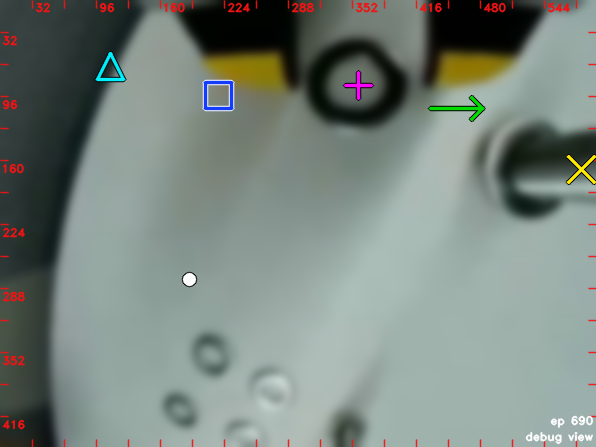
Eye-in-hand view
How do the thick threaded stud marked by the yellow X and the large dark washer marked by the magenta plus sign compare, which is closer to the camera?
the thick threaded stud

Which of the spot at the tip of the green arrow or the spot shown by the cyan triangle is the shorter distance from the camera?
the spot at the tip of the green arrow

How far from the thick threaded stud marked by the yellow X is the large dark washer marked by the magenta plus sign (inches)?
3.4 inches

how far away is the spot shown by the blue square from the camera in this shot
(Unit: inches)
5.3 inches

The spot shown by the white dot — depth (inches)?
5.7 inches

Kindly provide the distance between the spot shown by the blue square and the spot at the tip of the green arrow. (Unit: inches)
4.1 inches

